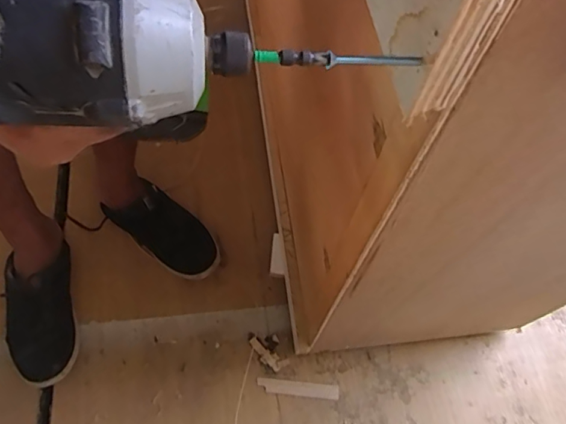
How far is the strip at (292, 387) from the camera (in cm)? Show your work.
Edge pixels: (257, 384), (339, 393)
Actual span ~ 13.5 cm
Span in the image = sqrt((339 - 257)**2 + (393 - 384)**2) = 82 px
Focal length ~ 460 px
Distance from the camera = focal length * actual span / span in the image = 460 * 13.5 / 82 = 75.7 cm
